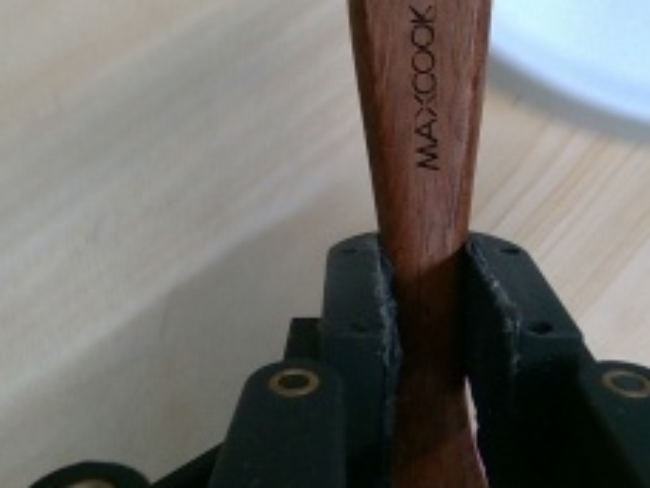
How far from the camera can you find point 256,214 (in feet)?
0.503

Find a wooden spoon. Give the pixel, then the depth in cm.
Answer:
(421, 120), 8.6 cm

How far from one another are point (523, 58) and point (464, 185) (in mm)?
90

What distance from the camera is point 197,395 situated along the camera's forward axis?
0.460 feet

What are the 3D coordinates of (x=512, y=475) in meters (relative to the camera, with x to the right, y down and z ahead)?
(0.024, 0.030, 0.077)

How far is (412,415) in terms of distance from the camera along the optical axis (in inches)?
3.66

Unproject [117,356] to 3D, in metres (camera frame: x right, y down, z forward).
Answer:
(-0.046, 0.025, 0.141)

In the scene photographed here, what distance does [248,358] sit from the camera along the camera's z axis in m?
0.144

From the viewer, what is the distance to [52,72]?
0.158m

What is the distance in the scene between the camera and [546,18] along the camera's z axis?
169 millimetres

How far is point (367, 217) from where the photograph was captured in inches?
6.17

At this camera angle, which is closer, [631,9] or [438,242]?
[438,242]

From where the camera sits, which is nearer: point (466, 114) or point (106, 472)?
point (106, 472)

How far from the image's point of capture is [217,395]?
14.1 cm

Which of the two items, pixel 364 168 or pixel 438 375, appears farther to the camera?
pixel 364 168

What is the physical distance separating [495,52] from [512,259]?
0.091 meters

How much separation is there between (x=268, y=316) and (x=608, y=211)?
97 mm

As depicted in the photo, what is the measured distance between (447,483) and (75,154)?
11.5 cm
